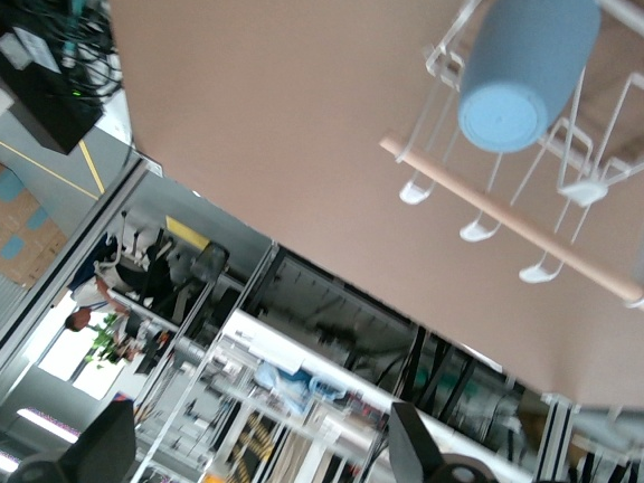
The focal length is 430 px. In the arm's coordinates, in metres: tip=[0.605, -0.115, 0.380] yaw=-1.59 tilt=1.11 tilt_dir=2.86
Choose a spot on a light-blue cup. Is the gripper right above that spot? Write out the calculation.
Light-blue cup: pixel (536, 38)
Where the gripper would land: above the picture
Gap right in the picture ≈ 0.041 m
Gap up in the picture ≈ -0.003 m
Picture right, in the arm's axes = (cos(yaw), sin(yaw)) = (cos(-1.59), sin(-1.59)) = (-0.019, -1.000)
Picture up, in the arm's axes = (-sin(yaw), cos(yaw)) = (1.000, -0.019)
Move = gap right * picture right + gap up * picture up = 0.041 * (-0.019, -1.000) + (-0.003) * (1.000, -0.019) = (-0.004, -0.041) m
Target = tip + move = (0.605, -0.115) + (-0.004, -0.041) = (0.601, -0.156) m
Length of the move = sqrt((-0.004)^2 + (-0.041)^2) = 0.041 m
Lined up (within 0.02 m)? 0.041 >= 0.02, so no
